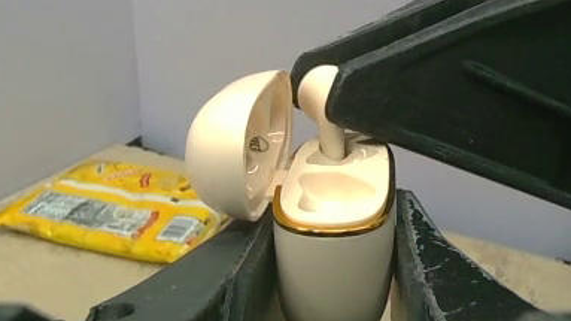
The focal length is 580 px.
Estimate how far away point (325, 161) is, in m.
0.125
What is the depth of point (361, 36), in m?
0.158
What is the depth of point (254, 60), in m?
0.805
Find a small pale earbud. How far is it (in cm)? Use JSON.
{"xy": [315, 84], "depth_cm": 13.4}
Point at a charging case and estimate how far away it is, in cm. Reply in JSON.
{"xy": [331, 206], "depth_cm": 10.8}
